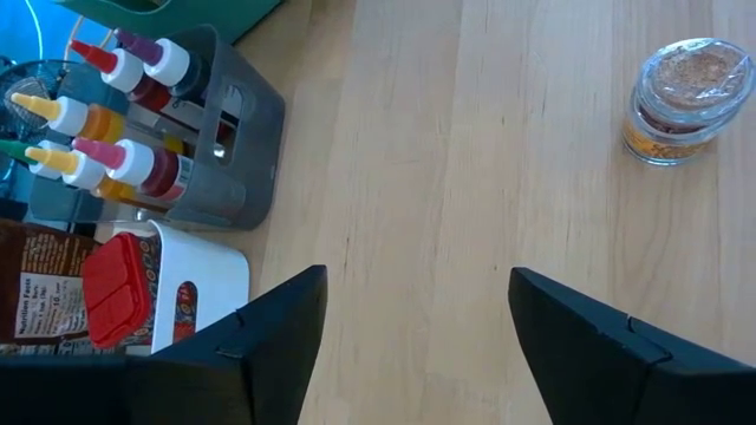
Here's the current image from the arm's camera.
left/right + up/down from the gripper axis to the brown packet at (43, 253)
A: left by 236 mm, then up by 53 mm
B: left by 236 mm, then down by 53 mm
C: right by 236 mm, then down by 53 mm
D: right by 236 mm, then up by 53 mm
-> B
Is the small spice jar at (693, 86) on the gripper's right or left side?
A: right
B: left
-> A
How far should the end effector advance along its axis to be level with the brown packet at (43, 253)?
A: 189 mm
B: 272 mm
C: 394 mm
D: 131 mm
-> D
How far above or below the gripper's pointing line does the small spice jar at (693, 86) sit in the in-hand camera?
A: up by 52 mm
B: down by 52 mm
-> A
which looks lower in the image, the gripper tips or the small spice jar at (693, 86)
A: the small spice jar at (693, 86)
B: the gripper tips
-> B
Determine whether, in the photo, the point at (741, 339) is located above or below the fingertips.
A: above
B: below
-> B
